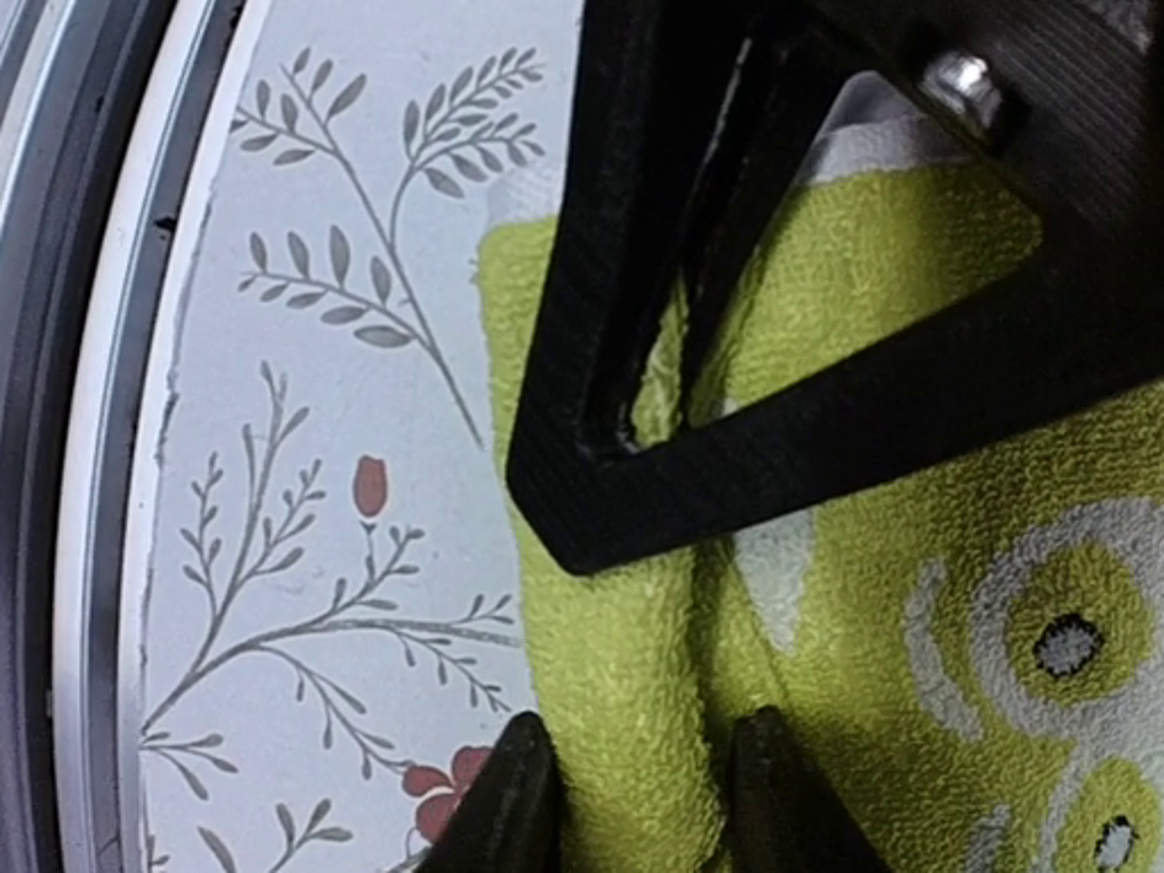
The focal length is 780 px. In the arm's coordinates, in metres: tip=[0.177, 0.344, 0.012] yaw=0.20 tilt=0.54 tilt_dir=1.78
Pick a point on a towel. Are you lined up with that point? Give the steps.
Towel: at (1062, 655)
Going straight down, the gripper lands at: (643, 740)
Offset right in the picture ~ 0.056 m
Offset up in the picture ~ 0.008 m
Picture right, in the arm's axes = (cos(yaw), sin(yaw)) = (cos(0.20), sin(0.20)) = (0.980, 0.199)
Picture up, in the arm's axes = (-sin(yaw), cos(yaw)) = (-0.199, 0.980)
Move = offset right * picture right + offset up * picture up = 0.056 * (0.980, 0.199) + 0.008 * (-0.199, 0.980) = (0.053, 0.019) m
New position = tip + move = (0.177, 0.344) + (0.053, 0.019) = (0.230, 0.363) m
Length of the move = sqrt(0.053**2 + 0.019**2) = 0.056 m
Lined up (within 0.02 m)? 0.056 >= 0.02, so no
